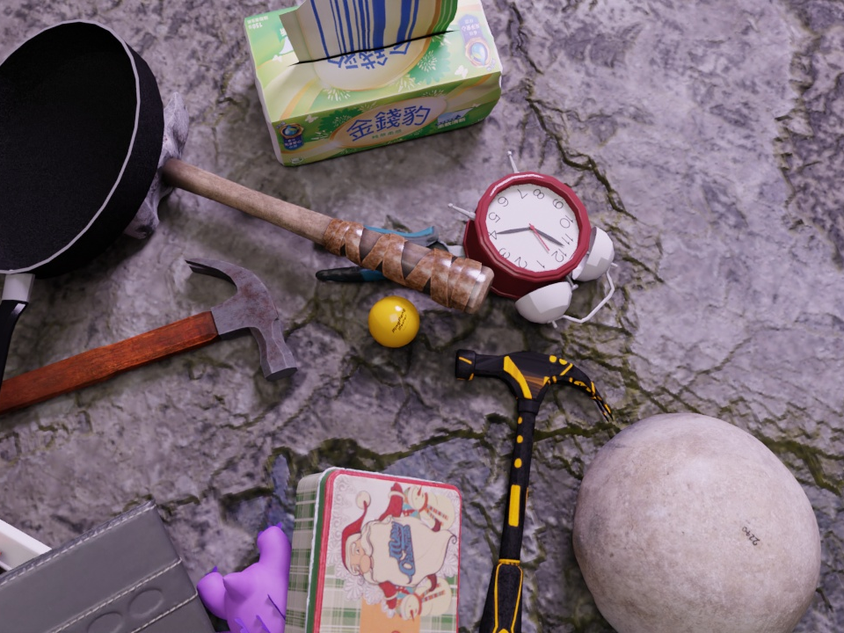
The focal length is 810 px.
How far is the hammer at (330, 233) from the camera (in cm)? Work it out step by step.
Edge pixels: (157, 170), (493, 280)
Physical span across the view ≈ 27.7 cm
Span in the image = √((493 - 157)² + (280 - 170)²) = 354 px
Distance = focal length · physical span / span in the image = 810 · 27.7 / 354 = 63.4 cm
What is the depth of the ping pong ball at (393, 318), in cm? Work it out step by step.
Edge pixels: (393, 295), (393, 348)
Physical span across the view ≈ 4.1 cm
Span in the image = 348 - 295 = 53 px
Distance = focal length · physical span / span in the image = 810 · 4.1 / 53 = 62.7 cm
